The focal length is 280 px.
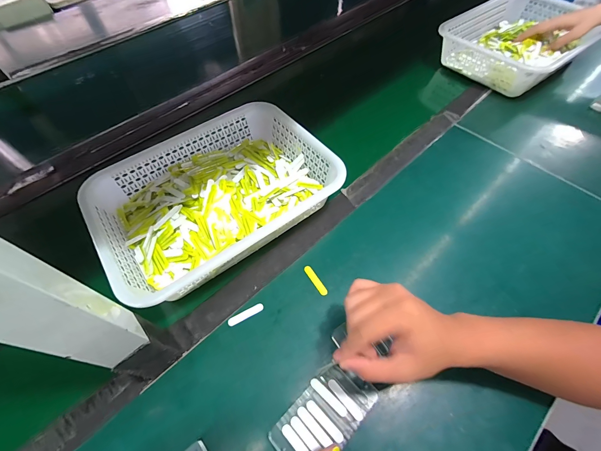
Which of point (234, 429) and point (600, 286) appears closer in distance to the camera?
point (234, 429)

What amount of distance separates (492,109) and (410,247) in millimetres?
458

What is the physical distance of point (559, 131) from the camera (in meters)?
0.586

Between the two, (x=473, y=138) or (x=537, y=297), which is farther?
(x=473, y=138)

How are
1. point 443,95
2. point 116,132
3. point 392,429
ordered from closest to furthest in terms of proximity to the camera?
point 392,429
point 116,132
point 443,95

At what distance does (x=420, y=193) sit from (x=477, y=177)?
0.388 ft

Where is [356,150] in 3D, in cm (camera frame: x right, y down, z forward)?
(25.8, -34.2, 129.7)

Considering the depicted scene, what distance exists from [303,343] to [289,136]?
1.152 ft

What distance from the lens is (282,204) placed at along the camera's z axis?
457 millimetres

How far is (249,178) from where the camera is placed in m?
0.508

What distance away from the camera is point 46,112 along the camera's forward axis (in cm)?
83.9

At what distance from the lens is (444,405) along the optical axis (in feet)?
1.098

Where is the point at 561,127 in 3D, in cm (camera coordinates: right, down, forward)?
(53.9, -20.3, 58.5)

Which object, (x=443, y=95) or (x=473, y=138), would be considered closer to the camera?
(x=473, y=138)

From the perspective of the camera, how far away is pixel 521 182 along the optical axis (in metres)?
0.515

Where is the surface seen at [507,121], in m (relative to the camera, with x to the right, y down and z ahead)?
(0.473, -0.237, 0.647)

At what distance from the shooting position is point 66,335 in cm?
21.5

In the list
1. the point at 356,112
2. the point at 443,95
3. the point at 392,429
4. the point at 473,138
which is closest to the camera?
the point at 392,429

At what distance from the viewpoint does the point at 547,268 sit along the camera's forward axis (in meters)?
0.442

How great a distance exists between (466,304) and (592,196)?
33.7cm

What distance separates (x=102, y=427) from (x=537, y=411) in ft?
1.668

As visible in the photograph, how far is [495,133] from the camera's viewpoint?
2.142ft

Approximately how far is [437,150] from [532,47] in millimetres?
422
